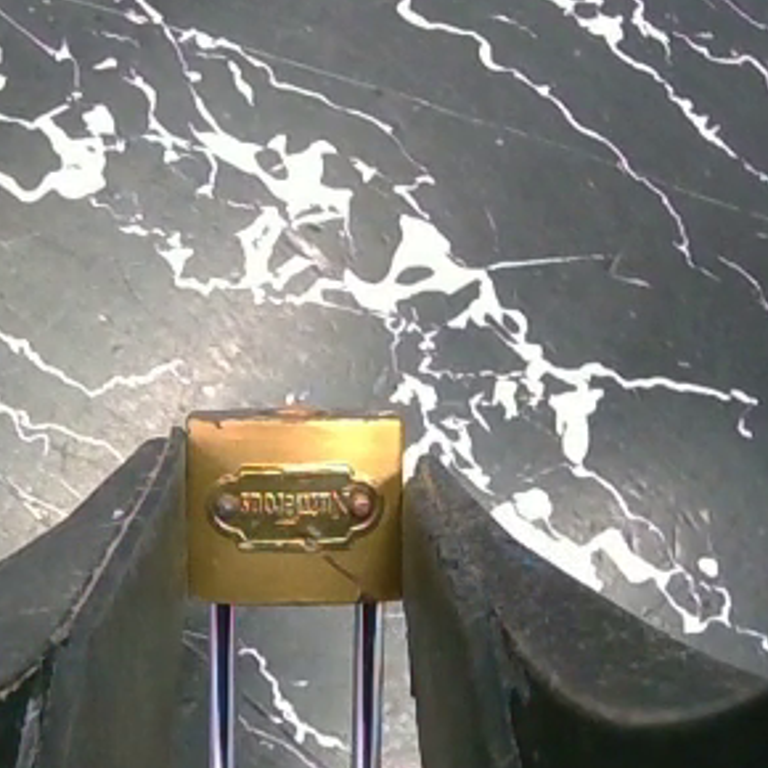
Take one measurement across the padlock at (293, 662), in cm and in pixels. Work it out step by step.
Actual span ~ 2.5 cm
Opposite edges: (210, 662), (382, 662)
Span in the image = 382 - 210 = 172 px
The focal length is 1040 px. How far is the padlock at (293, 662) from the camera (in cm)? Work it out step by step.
Depth = focal length * actual span / span in the image = 1040 * 2.5 / 172 = 15.1 cm
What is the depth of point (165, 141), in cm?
24.4
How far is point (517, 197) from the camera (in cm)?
25.6
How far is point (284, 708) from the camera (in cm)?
21.0
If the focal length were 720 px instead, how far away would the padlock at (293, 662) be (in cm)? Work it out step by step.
Depth = focal length * actual span / span in the image = 720 * 2.5 / 172 = 10.5 cm
